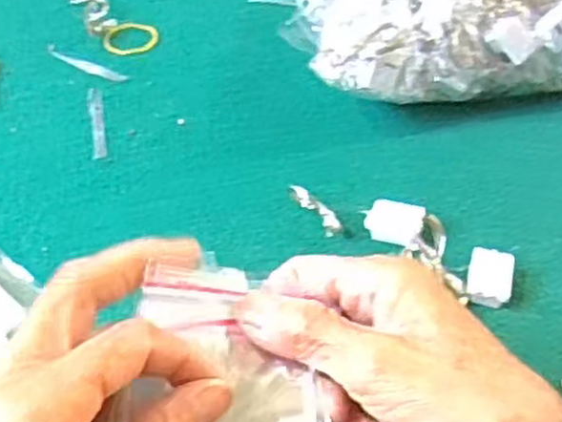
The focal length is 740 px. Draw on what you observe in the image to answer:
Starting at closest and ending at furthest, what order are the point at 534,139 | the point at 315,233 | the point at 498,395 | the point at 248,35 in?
the point at 498,395 → the point at 315,233 → the point at 534,139 → the point at 248,35

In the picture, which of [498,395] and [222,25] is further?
[222,25]

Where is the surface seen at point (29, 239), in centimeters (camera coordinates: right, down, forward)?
(-14.0, 1.6, 40.7)

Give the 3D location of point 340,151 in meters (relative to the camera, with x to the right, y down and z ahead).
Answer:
(0.036, -0.036, 0.446)

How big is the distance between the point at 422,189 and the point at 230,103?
0.457 ft

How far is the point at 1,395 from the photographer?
20.6 centimetres

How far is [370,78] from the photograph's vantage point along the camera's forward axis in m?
0.43

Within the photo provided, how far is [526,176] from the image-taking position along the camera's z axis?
1.399ft

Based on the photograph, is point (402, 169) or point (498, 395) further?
point (402, 169)

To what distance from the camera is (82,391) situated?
21.1 cm

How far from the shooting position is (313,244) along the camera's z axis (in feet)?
1.30

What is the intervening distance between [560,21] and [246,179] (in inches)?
7.94

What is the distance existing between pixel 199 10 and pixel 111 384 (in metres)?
0.39

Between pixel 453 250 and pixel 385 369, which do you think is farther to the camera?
pixel 453 250

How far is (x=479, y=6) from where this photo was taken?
42.7 cm

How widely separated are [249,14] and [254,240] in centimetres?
21.5

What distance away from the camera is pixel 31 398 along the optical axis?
0.20m

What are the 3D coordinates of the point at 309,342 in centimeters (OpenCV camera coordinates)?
(1.0, 4.5, 25.6)

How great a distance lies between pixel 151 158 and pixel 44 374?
0.817 feet

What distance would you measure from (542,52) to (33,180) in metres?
0.31

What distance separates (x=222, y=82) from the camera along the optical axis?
0.50 metres

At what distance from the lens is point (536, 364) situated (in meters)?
0.35

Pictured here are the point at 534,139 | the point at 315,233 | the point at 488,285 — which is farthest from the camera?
the point at 534,139
